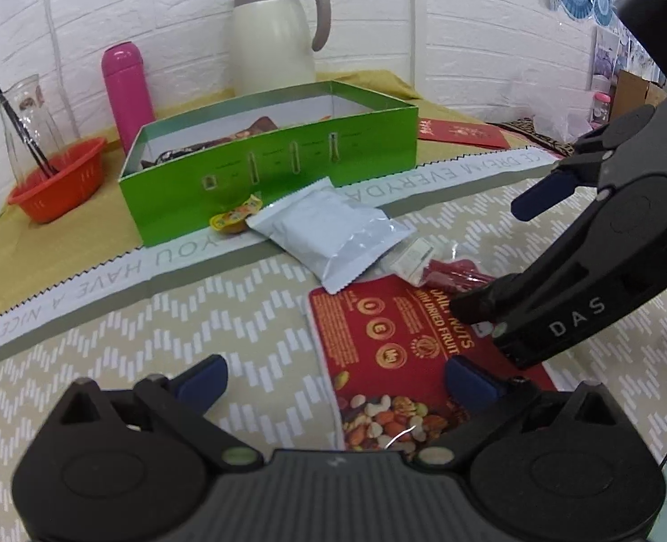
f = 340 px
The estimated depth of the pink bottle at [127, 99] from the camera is 0.360 m.
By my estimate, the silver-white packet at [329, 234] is 0.208 m from the camera.
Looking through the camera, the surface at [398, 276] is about 0.191 m away.
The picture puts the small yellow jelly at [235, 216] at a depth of 0.251 m.
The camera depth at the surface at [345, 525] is 0.042 m.
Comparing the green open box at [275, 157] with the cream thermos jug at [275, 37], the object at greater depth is the cream thermos jug.
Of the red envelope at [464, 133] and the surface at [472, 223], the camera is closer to the surface at [472, 223].
